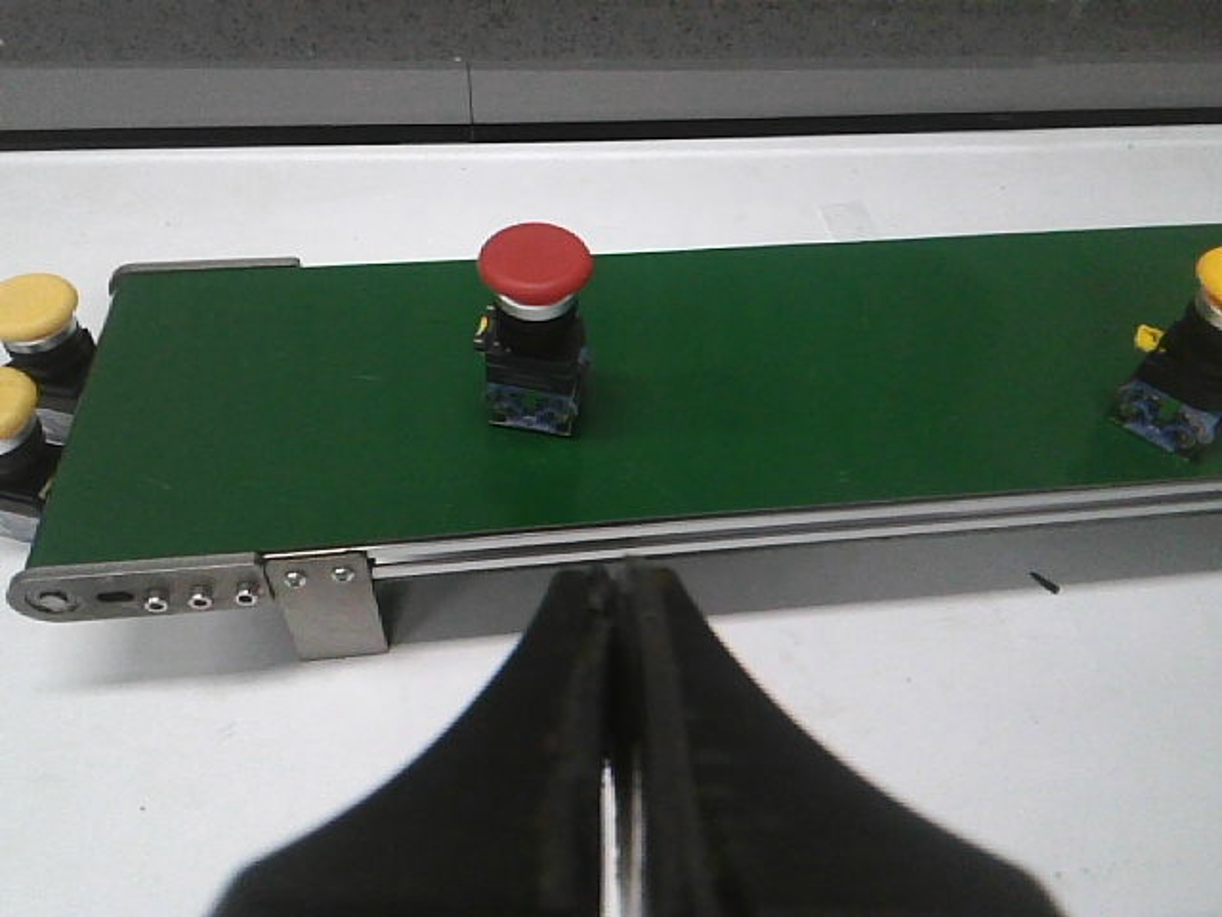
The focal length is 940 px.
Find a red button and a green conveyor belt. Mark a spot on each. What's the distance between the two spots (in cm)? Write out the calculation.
Red button: at (531, 262), depth ≈ 31.2 cm
Green conveyor belt: at (273, 409), depth ≈ 36.0 cm
Difference across the image ≈ 11.3 cm
Depth difference = 36.0 − 31.2 = 4.8 cm
Distance = √(difference across the image² + depth difference²) = √(11.3² + 4.8²) = 12.3 cm
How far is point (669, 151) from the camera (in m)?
0.616
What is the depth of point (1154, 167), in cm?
63.3
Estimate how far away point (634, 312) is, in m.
0.407
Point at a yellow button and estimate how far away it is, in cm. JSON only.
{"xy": [35, 300], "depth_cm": 38.3}
